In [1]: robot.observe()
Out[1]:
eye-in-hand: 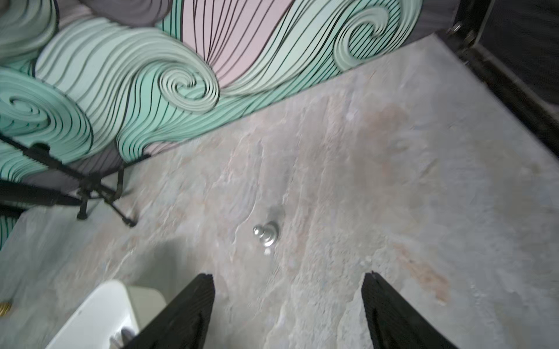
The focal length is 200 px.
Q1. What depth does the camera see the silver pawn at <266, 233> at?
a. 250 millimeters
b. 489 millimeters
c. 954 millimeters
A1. a

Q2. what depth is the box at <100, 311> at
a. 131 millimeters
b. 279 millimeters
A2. b

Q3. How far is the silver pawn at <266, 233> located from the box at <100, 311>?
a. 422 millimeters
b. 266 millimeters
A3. b

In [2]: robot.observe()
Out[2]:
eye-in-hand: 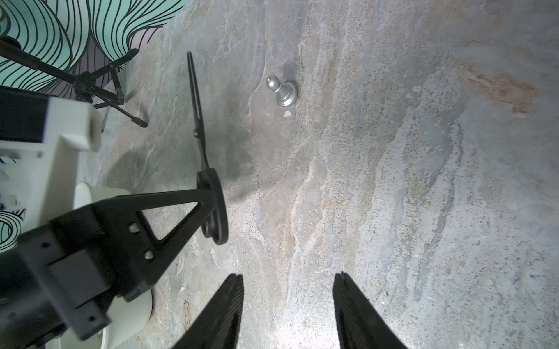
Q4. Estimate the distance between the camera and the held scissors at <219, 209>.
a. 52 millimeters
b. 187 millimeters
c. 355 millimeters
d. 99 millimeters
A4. b

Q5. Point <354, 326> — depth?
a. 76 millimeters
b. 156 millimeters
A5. a

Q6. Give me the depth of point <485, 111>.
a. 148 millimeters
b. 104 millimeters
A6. a

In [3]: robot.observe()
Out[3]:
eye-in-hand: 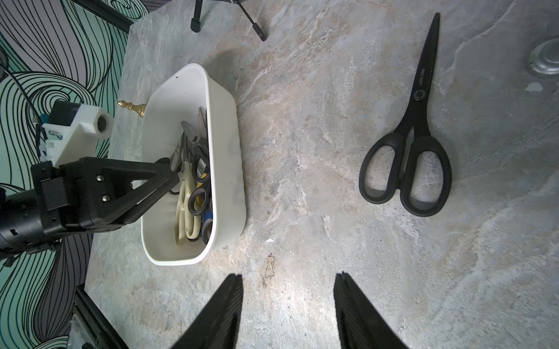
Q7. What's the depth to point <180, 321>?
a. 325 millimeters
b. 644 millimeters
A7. a

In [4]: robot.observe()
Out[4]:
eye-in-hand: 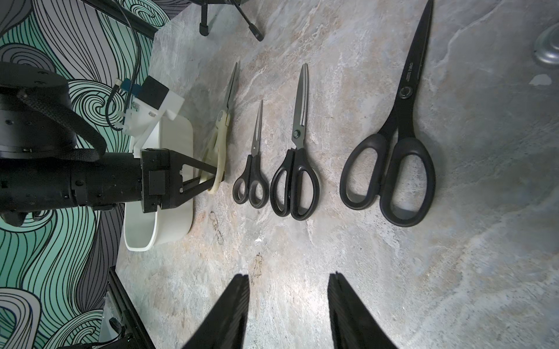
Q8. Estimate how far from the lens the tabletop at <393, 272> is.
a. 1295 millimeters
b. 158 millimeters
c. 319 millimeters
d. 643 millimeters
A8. b

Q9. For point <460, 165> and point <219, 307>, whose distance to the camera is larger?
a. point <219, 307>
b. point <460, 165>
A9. b

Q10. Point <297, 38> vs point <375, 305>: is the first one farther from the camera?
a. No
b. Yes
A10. b

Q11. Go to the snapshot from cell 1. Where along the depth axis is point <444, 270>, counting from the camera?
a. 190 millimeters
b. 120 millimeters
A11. a

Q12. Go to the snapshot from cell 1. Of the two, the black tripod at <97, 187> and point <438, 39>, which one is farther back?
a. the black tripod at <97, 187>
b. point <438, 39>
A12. a

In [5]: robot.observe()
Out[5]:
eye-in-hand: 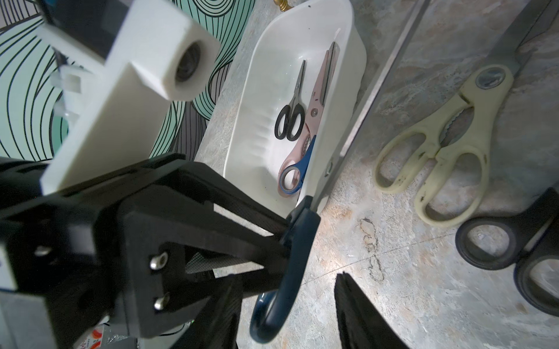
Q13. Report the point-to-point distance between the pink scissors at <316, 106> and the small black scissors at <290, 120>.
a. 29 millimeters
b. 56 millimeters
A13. b

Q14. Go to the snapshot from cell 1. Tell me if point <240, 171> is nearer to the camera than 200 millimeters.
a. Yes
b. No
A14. b

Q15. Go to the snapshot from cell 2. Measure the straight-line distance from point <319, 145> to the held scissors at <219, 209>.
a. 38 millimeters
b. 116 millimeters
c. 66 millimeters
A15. b

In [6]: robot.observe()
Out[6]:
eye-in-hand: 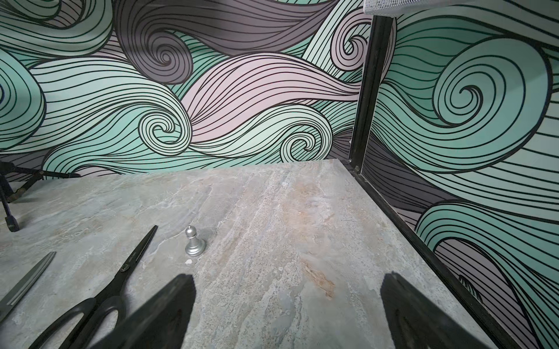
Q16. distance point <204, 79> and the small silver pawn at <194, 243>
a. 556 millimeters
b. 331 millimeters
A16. b

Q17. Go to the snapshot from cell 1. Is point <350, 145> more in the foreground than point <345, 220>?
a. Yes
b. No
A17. b

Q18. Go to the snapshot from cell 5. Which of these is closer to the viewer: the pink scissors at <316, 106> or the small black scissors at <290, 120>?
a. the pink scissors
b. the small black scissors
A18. a

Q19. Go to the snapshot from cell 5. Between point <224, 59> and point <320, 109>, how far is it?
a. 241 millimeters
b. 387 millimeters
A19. b

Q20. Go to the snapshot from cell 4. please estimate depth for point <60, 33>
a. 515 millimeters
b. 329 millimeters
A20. a

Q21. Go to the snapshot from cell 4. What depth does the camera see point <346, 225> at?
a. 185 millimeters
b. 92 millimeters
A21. a

